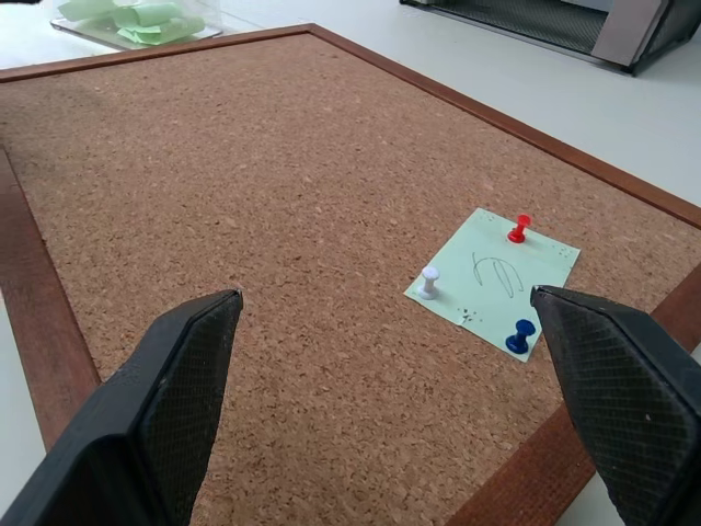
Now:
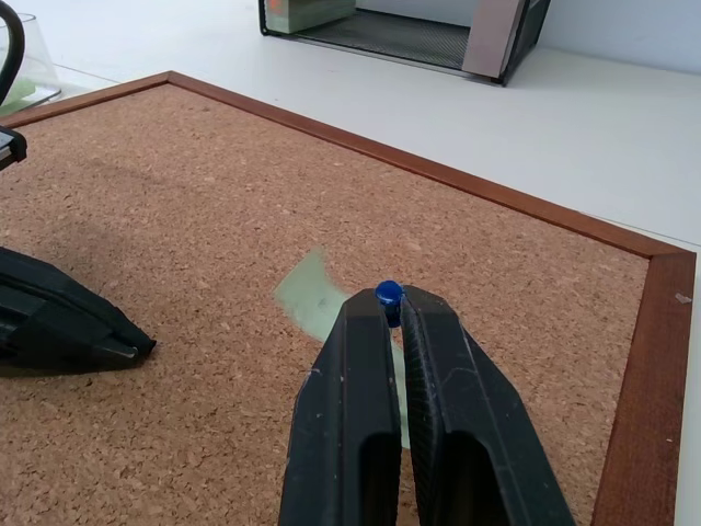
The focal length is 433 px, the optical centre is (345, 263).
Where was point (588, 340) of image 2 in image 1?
[625, 284]
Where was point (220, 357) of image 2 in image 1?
[309, 227]
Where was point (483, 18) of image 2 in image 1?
[625, 4]
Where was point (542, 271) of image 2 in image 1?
[602, 227]
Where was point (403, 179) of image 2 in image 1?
[495, 135]
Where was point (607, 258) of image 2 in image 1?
[675, 230]
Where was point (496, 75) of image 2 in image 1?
[627, 63]
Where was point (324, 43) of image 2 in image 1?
[458, 16]
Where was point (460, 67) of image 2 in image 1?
[590, 52]
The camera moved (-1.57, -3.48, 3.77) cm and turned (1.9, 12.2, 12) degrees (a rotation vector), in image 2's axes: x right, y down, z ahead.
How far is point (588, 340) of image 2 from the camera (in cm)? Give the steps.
Match in image 1: (625, 284)
Lens distortion: small
With the camera's turn undone = (625, 284) rotated by (-1.9, -12.2, -12) degrees = (509, 252)
Parallax in y = 252 - 340 = -88 px
Pixels from centre = 252 - 263 = -11 px
Depth = (focal length * move down - pixels from centre * move ahead) / parallax = (433 * (-3.48) - (-11) * 3.77) / (-88) = (-1506.84 - (-41.47)) / (-88) = -1465.37 / (-88) = 16.7 cm
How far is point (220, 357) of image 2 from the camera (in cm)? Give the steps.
Match in image 1: (309, 227)
Lens distortion: small
With the camera's turn undone = (309, 227) rotated by (-1.9, -12.2, -12) degrees = (208, 259)
Parallax in y = 259 - 357 = -98 px
Pixels from centre = 259 - 263 = -4 px
Depth = (focal length * move down - pixels from centre * move ahead) / parallax = (433 * (-3.48) - (-4) * 3.77) / (-98) = (-1506.84 - (-15.08)) / (-98) = -1491.76 / (-98) = 15.2 cm
